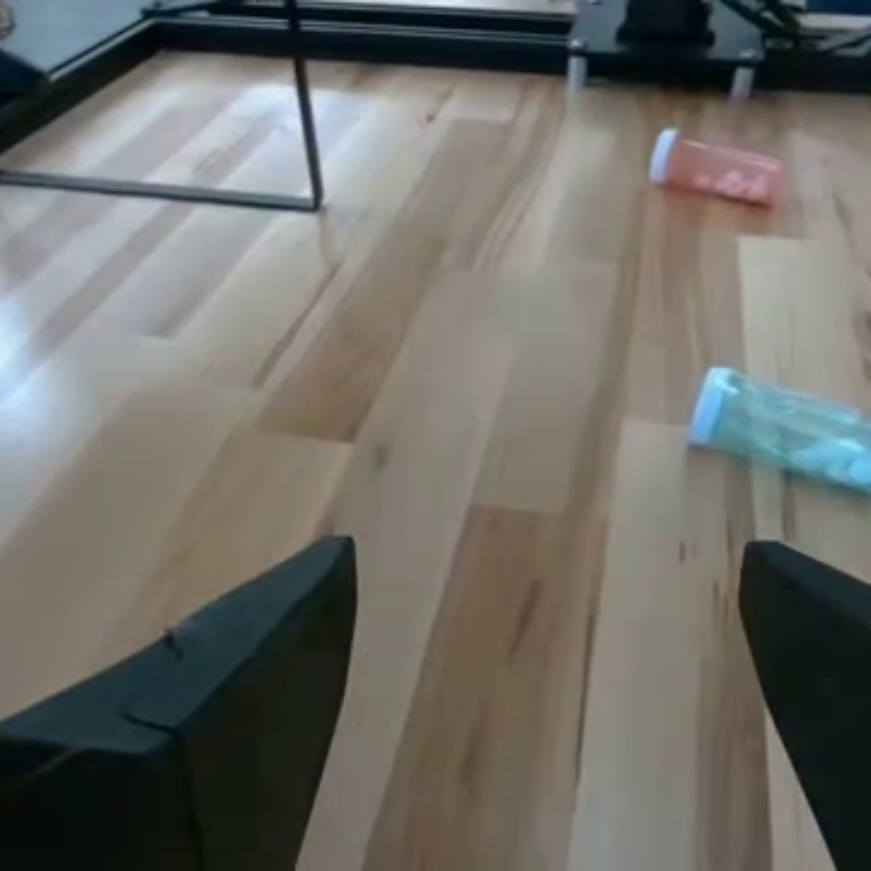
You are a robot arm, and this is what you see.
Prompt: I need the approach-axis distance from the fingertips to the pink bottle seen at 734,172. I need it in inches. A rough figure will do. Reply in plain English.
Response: Measured along the approach axis, the fingertips are short of the pink bottle seen at 734,172 by 12in.

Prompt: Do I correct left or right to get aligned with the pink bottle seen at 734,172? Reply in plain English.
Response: The pink bottle seen at 734,172 is positioned to the gripper's right.

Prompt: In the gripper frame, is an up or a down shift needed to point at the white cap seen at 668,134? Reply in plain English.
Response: To aim directly at the white cap seen at 668,134, the end effector must shift, in its own frame, up.

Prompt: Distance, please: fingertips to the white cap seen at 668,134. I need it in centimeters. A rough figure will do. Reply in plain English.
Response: The white cap seen at 668,134 lies roughly 34cm from the fingertips.

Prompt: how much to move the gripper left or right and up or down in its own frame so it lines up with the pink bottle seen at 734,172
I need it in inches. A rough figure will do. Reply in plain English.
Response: The in-plane displacement from the gripper axis to the pink bottle seen at 734,172 amounts to 4in to the right and 2in up.

